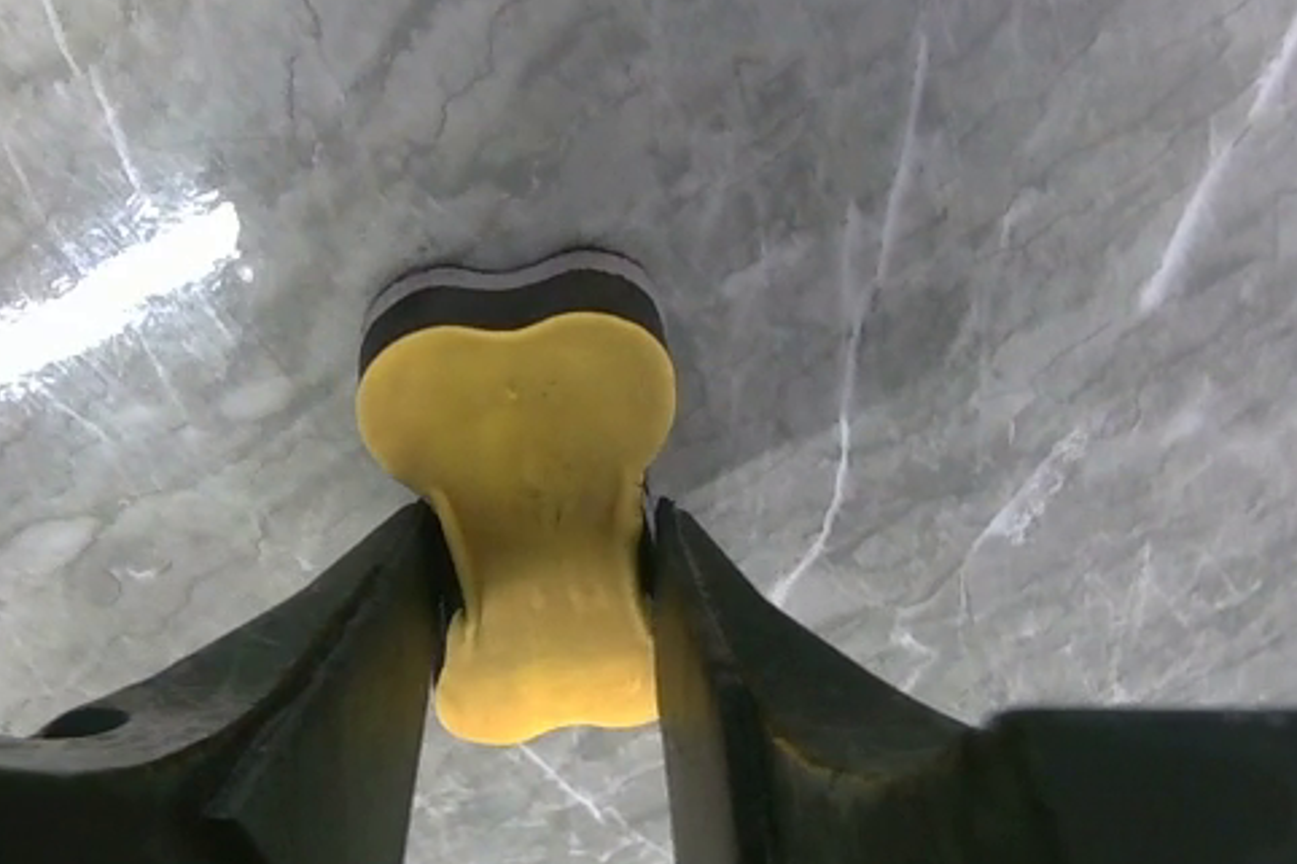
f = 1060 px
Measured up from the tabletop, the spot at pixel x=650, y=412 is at 21 millimeters.
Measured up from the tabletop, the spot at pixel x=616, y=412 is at 20 millimeters.
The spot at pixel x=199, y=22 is 0 millimeters above the tabletop.
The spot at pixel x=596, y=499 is 21 millimeters above the tabletop.
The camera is 119 millimeters above the tabletop.
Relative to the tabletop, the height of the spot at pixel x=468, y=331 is 17 millimeters.
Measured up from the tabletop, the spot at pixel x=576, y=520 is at 20 millimeters.
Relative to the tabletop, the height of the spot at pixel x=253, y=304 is 0 millimeters.
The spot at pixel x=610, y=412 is 20 millimeters above the tabletop.
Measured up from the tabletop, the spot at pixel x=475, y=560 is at 19 millimeters.
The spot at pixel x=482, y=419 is 19 millimeters above the tabletop.
